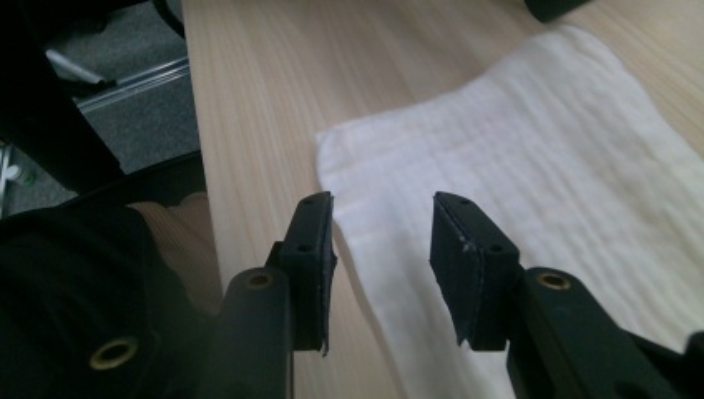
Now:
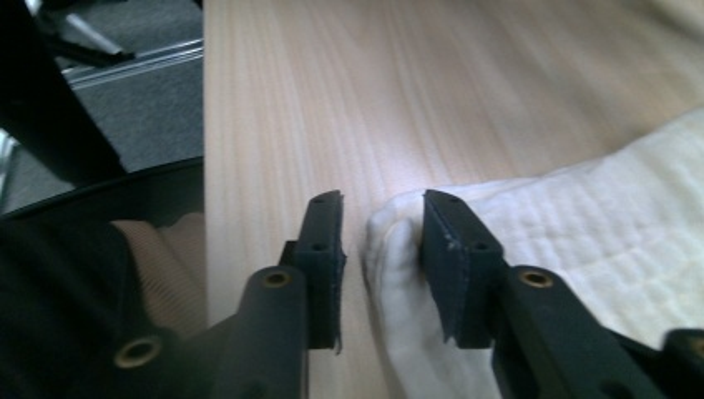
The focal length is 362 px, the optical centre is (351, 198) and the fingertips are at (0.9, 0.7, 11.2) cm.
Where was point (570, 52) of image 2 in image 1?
[458, 26]
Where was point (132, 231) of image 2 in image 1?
[145, 210]
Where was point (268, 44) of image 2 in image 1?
[238, 45]
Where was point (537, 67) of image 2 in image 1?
[435, 41]
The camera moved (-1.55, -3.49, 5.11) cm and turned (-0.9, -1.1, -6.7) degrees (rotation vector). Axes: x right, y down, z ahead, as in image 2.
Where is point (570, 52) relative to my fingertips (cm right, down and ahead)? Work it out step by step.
In image 1: (458, 26)
Lens distortion: small
With the camera's turn undone = (458, 26) rotated by (0.9, 1.1, 6.7) degrees = (486, 32)
Disparity in x = 486 - 570 = -84 px
Pixels from centre = 486 - 351 = 135 px
Depth = (focal length * move right - pixels from centre * move ahead) / disparity = (362 * (-1.55) - 135 * 5.11) / (-84) = (-561.1 - 689.85) / (-84) = -1250.95 / (-84) = 14.9 cm
Right of the camera = (x - centre x) * depth / focal length = (570 - 351) * 14.9 / 362 = 9.0 cm
Down from the camera = (y - centre y) * depth / focal length = (52 - 198) * 14.9 / 362 = -6.0 cm
From the fingertips = (right, down, depth) - fingertips = (9.0, -6.0, 14.9) - (0.9, 0.7, 11.2) = (8.1, -6.7, 3.7) cm
Between the fingers? no
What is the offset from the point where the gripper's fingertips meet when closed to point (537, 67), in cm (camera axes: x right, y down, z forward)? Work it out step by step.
In image 1: (435, 41)
Lens distortion: small
With the camera's turn undone = (435, 41) rotated by (0.9, 1.1, 6.7) degrees = (461, 45)
Disparity in x = 461 - 537 = -76 px
Pixels from centre = 461 - 351 = 110 px
Depth = (focal length * move right - pixels from centre * move ahead) / disparity = (362 * (-1.55) - 110 * 5.11) / (-76) = (-561.1 - 562.1) / (-76) = -1123.2 / (-76) = 14.8 cm
Right of the camera = (x - centre x) * depth / focal length = (537 - 351) * 14.8 / 362 = 7.6 cm
Down from the camera = (y - centre y) * depth / focal length = (67 - 198) * 14.8 / 362 = -5.4 cm
From the fingertips = (right, down, depth) - fingertips = (7.6, -5.4, 14.8) - (0.9, 0.7, 11.2) = (6.7, -6.1, 3.6) cm
Between the fingers? no
